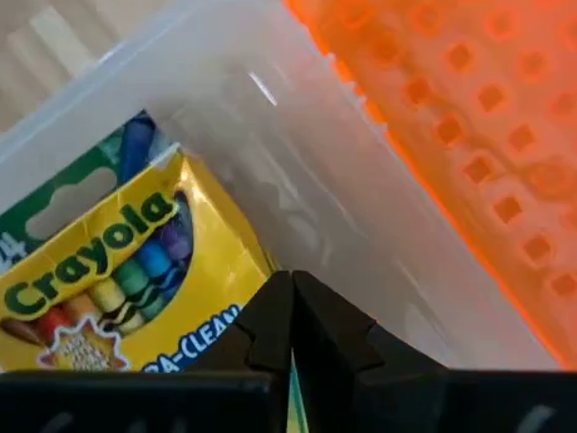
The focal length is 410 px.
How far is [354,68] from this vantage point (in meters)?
0.138

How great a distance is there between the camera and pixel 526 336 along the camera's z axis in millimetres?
144

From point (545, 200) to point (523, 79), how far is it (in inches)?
1.65

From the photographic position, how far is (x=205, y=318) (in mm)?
105

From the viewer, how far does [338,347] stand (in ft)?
0.218

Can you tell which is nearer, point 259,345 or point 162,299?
point 259,345

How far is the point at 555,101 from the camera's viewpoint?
0.145m

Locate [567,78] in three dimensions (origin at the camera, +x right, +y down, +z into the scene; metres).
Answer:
(0.095, -0.047, 0.146)

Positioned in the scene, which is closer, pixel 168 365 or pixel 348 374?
pixel 348 374

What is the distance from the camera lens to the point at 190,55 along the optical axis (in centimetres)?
13.2

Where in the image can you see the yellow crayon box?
(113, 286)

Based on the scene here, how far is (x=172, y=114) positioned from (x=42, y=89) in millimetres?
43

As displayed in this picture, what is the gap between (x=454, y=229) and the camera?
5.56 inches

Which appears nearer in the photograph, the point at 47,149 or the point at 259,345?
the point at 259,345

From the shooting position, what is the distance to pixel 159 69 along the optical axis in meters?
0.130

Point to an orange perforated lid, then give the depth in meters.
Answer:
(508, 142), 0.143 meters

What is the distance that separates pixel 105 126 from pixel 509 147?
136 mm

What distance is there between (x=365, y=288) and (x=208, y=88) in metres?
0.084

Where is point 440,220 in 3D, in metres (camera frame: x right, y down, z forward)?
(0.051, 0.001, 0.141)
